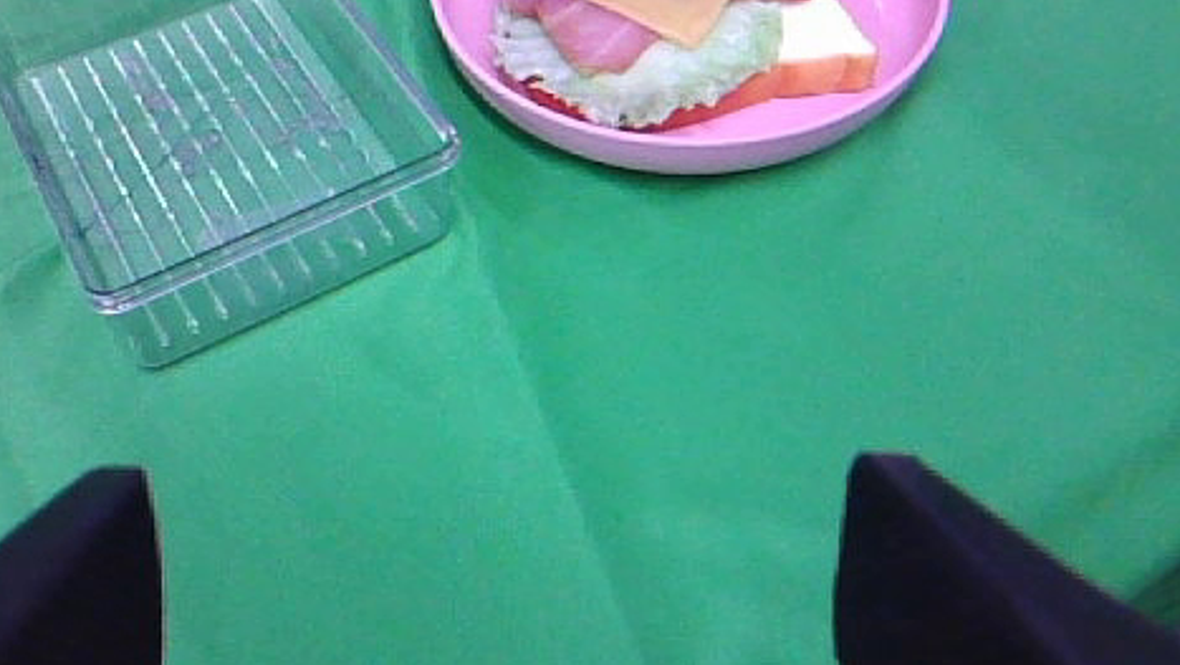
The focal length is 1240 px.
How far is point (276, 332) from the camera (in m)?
0.438
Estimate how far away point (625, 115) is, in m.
0.473
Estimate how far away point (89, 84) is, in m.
0.525
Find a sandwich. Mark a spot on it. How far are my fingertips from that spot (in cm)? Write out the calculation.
Where the fingertips would meet: pixel (491, 548), depth ≈ 12.1 cm
Sandwich: pixel (653, 11), depth ≈ 47.8 cm
Ahead = object depth − fingertip depth = 47.8 − 12.1 = 35.7 cm
Right of the fingertips ≈ 6.2 cm
Down from the fingertips ≈ -11.2 cm
Total distance = √(ahead² + right² + down²) = √(35.7² + 6.2² + (-11.2)²) = 37.9 cm
